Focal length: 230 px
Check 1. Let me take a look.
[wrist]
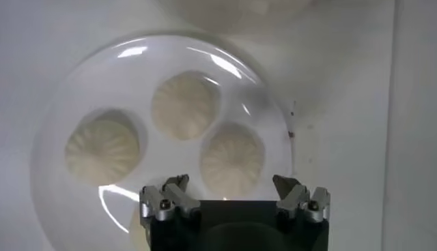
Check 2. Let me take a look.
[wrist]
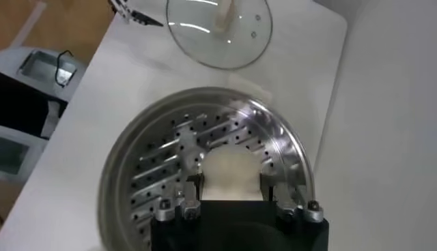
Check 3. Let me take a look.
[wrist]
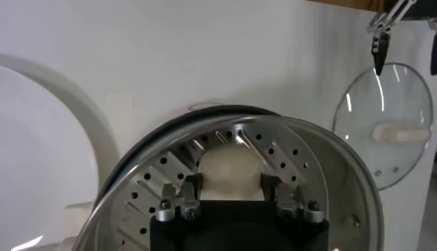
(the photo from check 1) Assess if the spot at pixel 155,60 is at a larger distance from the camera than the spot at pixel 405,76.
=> no
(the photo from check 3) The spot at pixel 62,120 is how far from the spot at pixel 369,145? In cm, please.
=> 59.7 centimeters
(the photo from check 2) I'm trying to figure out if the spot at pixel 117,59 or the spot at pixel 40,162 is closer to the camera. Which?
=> the spot at pixel 40,162
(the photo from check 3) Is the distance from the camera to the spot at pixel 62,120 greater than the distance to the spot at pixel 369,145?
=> no
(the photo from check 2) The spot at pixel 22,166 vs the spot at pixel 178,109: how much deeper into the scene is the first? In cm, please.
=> 52.5 centimeters
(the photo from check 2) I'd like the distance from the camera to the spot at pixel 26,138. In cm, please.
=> 91.4 centimeters
